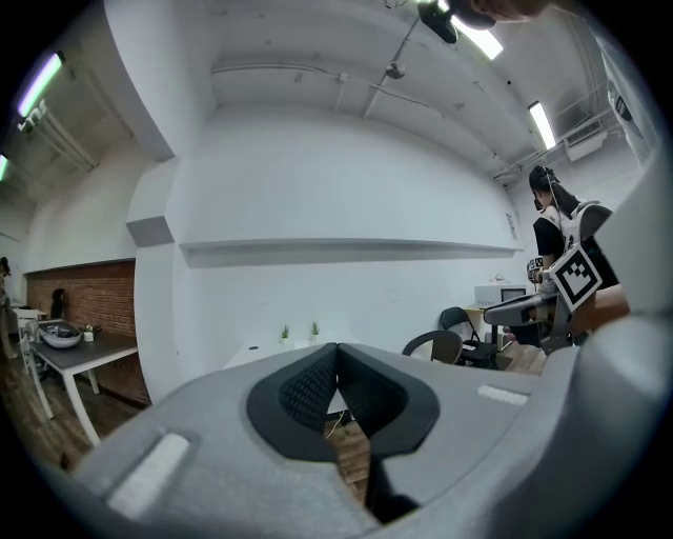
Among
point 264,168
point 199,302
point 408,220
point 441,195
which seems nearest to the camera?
point 199,302

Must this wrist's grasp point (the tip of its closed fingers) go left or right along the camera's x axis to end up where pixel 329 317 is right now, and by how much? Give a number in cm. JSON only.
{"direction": "left", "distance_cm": 5.8}

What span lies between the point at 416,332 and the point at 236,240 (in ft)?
5.687

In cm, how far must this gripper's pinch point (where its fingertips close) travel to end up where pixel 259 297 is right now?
114.4

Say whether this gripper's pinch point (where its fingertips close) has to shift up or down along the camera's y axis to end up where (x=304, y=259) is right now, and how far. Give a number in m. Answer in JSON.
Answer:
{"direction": "up", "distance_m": 0.112}

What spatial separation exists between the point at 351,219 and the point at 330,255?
0.333m

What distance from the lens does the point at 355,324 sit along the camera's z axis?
48.78 inches

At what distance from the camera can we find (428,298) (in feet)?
4.888

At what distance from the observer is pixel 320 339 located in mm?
1097

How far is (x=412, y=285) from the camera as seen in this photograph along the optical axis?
1458 mm

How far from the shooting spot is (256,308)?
1065 mm

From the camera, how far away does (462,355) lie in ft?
3.726

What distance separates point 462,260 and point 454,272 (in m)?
0.262

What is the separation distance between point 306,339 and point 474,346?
5.480 ft

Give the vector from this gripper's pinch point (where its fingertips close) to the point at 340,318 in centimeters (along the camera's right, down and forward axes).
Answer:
(2.4, 35.3, 110.6)

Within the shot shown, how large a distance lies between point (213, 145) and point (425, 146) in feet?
8.504

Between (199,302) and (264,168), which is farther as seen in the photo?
(264,168)

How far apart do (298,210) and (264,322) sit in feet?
2.822

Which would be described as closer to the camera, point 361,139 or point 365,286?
point 365,286

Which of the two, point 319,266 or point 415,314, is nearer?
point 319,266

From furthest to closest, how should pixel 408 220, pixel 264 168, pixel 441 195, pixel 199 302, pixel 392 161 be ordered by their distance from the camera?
1. pixel 441 195
2. pixel 392 161
3. pixel 408 220
4. pixel 264 168
5. pixel 199 302

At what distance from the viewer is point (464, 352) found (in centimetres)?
115.9

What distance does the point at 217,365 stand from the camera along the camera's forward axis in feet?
2.954

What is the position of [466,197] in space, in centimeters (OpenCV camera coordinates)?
(190.8, -102.2, 183.1)

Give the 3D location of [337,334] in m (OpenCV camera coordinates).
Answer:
(0.007, 0.527, 1.185)

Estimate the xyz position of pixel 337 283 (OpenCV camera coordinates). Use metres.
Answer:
(0.007, 0.134, 1.261)

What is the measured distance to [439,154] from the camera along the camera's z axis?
185.9 cm
